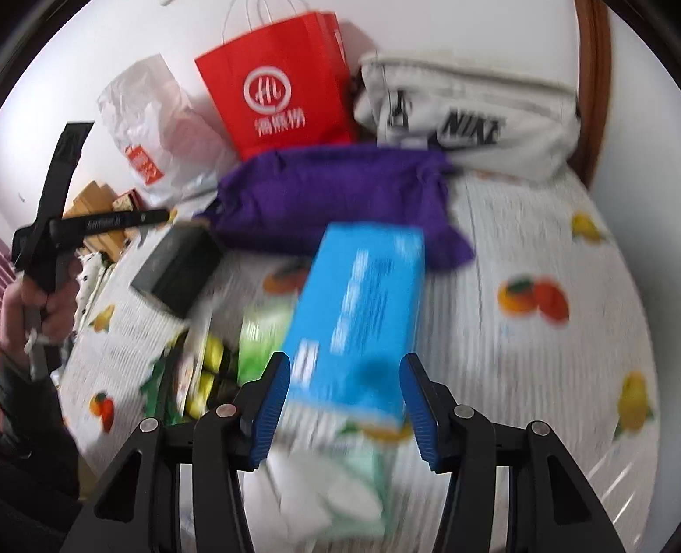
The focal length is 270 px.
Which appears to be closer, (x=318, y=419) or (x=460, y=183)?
(x=318, y=419)

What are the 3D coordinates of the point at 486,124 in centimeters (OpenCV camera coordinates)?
(19.6, -21.0, 28.5)

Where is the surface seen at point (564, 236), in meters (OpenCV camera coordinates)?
(0.280, -0.056, 0.249)

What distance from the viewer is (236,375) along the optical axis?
8.38 inches

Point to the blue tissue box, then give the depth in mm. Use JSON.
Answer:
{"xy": [361, 308], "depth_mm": 181}

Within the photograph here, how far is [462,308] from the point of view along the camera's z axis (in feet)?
0.744

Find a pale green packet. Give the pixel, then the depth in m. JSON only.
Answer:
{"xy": [365, 487], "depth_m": 0.151}

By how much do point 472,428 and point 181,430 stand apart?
90mm

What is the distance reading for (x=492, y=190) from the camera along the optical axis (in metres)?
0.324

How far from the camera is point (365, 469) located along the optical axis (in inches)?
6.31

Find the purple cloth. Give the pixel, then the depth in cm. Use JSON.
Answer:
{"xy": [335, 198], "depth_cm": 36.1}

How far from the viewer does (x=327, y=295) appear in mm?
196

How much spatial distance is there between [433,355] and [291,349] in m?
0.116

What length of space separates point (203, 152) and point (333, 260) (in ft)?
1.336

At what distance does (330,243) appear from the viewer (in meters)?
0.231

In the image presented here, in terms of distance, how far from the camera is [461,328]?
21.5 centimetres

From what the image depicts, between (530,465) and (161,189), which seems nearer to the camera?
(530,465)

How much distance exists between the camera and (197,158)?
42.9 centimetres

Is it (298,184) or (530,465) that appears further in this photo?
(298,184)

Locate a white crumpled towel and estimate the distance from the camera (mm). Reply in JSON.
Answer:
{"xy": [313, 495], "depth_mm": 153}

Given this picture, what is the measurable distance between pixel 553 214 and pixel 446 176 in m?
0.167
